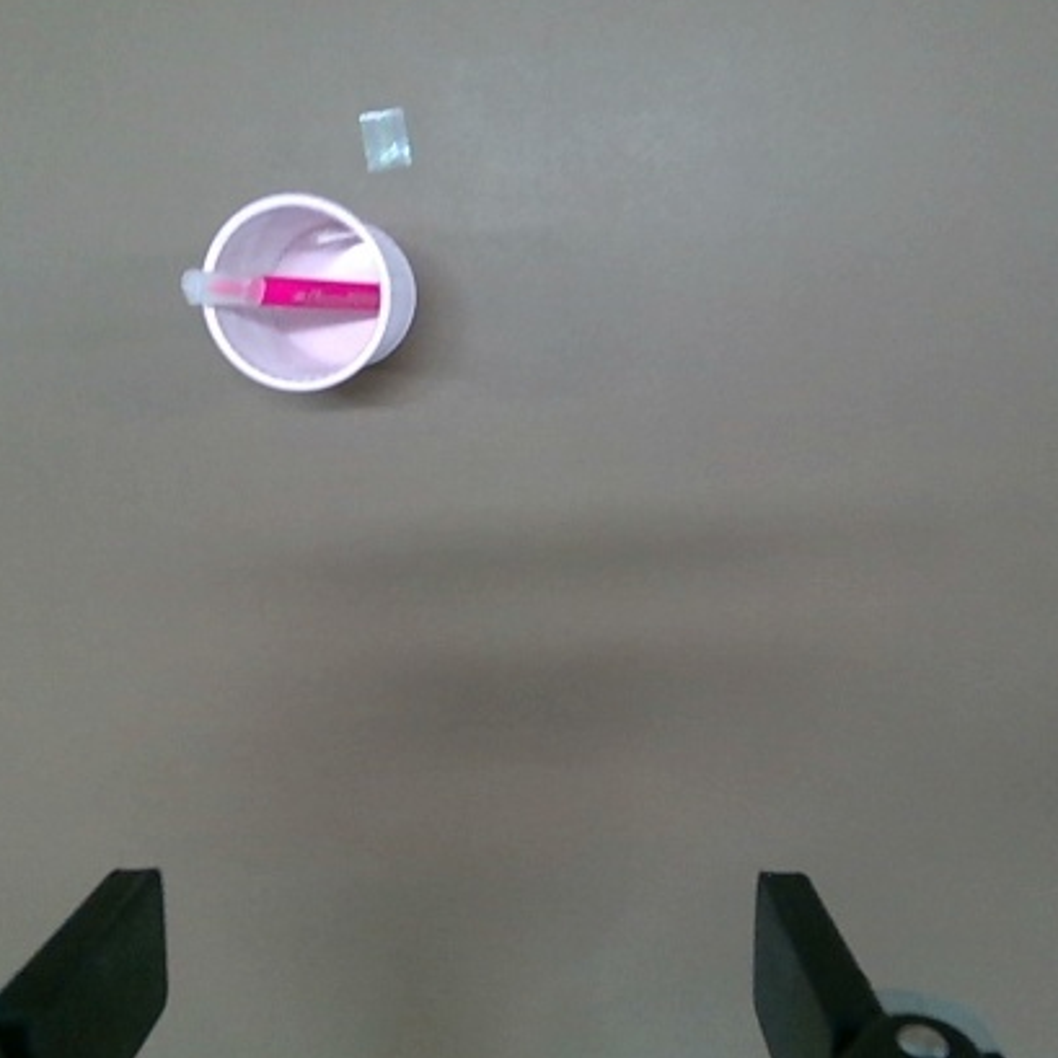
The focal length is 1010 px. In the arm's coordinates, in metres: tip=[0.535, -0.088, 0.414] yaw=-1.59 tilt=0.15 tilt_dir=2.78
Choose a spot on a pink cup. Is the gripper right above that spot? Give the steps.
Pink cup: pixel (309, 373)
Spot straight below the gripper: (546, 456)
Error right in the picture ≈ -0.119 m
Error up in the picture ≈ 0.054 m
Picture right, in the arm's axes = (cos(yaw), sin(yaw)) = (cos(-1.59), sin(-1.59)) = (-0.019, -1.000)
Picture up, in the arm's axes = (-sin(yaw), cos(yaw)) = (1.000, -0.019)
Move = error right · picture right + error up · picture up = -0.119 · (-0.019, -1.000) + 0.054 · (1.000, -0.019) = (0.056, 0.118) m
New position = tip + move = (0.535, -0.088) + (0.056, 0.118) = (0.591, 0.030) m
Distance to move = √(0.056² + 0.118²) = 0.131 m
Lined up (within 0.02 m)? 0.131 ≥ 0.02, so no
